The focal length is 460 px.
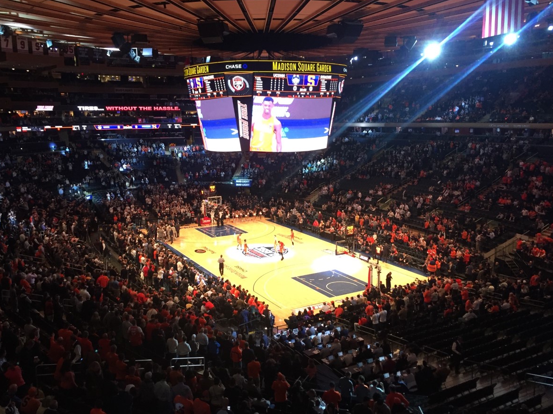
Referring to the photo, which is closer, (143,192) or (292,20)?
(292,20)

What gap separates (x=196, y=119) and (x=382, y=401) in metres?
46.1

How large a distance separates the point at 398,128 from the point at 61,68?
2787cm

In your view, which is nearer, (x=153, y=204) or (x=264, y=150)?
(x=264, y=150)

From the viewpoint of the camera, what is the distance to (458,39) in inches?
702

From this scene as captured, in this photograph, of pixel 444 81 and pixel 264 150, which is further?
pixel 444 81

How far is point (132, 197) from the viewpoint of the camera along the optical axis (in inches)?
1261

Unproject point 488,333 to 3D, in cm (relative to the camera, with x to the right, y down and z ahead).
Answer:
(561, 335, 1236)

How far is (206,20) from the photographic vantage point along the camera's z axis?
9794 mm

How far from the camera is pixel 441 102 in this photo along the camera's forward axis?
109 feet

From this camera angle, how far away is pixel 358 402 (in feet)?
26.8

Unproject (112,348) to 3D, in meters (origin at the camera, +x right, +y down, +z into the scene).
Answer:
(-2.81, 2.43, 7.89)

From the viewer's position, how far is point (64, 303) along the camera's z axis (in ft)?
36.9

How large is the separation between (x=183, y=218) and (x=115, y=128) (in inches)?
716

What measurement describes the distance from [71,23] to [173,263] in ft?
37.5

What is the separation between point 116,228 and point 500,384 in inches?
757

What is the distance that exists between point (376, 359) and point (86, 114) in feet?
133

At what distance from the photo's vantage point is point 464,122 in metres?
29.8

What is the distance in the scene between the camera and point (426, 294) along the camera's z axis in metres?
15.2

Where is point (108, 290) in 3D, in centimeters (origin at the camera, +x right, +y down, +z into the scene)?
(-484, 240, 1324)

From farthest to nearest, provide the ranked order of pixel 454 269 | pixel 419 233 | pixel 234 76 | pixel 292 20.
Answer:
pixel 419 233 → pixel 454 269 → pixel 234 76 → pixel 292 20

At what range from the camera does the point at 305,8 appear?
29.2ft

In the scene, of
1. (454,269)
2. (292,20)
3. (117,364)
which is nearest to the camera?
(117,364)
